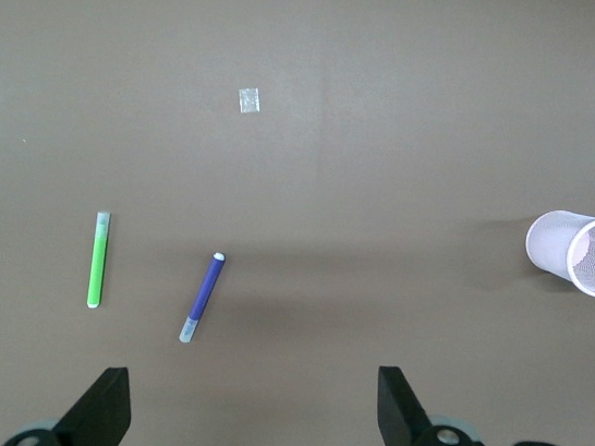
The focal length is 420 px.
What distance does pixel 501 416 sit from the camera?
59.7cm

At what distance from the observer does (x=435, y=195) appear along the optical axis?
0.553 metres

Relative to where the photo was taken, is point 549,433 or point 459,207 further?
point 549,433

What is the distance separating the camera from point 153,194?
550mm

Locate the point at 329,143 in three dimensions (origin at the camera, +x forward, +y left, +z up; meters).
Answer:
(0.542, -0.041, 0.102)

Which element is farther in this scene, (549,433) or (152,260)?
(549,433)

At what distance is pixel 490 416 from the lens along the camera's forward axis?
0.597m

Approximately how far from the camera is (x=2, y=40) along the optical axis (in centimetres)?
52.1

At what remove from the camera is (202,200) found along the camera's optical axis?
551mm

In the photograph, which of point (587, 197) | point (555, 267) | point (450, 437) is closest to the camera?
point (450, 437)

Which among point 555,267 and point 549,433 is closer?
point 555,267

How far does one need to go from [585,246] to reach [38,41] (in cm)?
73.4

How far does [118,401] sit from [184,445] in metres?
0.540

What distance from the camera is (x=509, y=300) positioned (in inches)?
22.56

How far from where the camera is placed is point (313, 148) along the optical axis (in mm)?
543

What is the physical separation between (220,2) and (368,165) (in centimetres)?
27.6

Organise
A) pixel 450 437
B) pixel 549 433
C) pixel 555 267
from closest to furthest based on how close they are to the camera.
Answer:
pixel 450 437 → pixel 555 267 → pixel 549 433

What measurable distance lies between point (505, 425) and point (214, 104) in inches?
23.28

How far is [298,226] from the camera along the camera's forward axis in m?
0.557

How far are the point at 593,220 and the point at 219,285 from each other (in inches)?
17.54

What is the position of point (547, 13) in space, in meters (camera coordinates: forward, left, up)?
(0.522, -0.306, 0.257)

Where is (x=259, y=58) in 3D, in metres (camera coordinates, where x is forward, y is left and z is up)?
(0.527, 0.048, 0.207)

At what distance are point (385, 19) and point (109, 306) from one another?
1.714 ft
